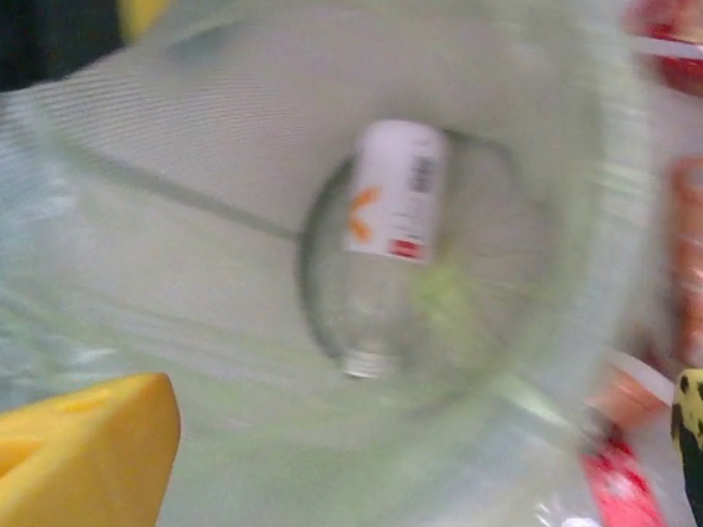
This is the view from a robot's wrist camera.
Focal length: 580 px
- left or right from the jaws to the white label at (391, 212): Left
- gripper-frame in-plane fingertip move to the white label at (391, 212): Left: 1.8 centimetres; down: 12.5 centimetres
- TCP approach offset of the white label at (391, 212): 28.9 centimetres
